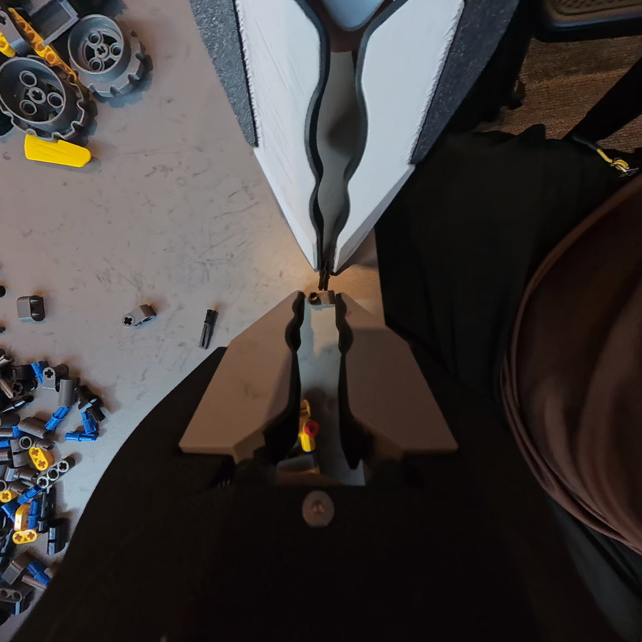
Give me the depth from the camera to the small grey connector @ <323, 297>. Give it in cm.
approximately 15.1 centimetres
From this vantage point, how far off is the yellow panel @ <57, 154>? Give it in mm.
approximately 152 millimetres
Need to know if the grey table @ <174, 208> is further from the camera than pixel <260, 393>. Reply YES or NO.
YES
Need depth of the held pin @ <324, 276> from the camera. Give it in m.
approximately 0.151 metres
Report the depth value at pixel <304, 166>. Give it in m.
approximately 0.106 metres
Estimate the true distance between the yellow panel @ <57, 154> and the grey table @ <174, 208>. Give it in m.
approximately 0.069 metres
